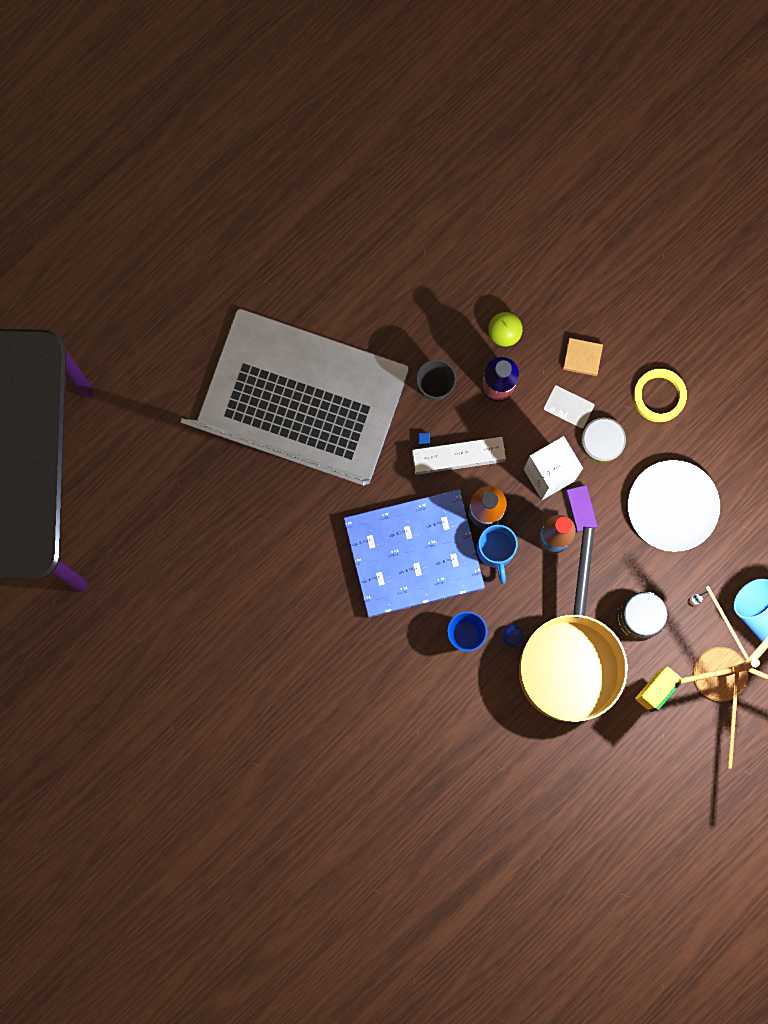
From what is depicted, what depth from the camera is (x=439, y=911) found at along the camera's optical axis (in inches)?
170.83

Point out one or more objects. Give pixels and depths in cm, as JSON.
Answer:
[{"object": "box", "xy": [414, 553], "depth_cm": 439.2}, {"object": "ball", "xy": [513, 635], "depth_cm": 435.9}]

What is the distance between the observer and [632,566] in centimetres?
441.9

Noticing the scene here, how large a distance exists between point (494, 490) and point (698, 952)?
96.1 cm

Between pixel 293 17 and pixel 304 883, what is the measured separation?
1706 millimetres

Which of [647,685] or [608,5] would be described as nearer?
[647,685]

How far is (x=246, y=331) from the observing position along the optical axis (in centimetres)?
445.9

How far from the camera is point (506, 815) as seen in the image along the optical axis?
14.308 feet

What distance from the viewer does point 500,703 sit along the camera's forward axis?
14.392ft

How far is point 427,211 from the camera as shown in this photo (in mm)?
4501

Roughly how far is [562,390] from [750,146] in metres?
0.619

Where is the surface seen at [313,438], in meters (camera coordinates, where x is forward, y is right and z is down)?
(4.433, -0.137, -0.143)

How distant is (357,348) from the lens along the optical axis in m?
4.457

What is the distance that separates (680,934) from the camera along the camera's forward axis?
14.226ft

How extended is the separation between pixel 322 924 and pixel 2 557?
969 mm

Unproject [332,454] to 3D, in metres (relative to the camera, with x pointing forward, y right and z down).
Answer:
(4.431, -0.100, -0.112)
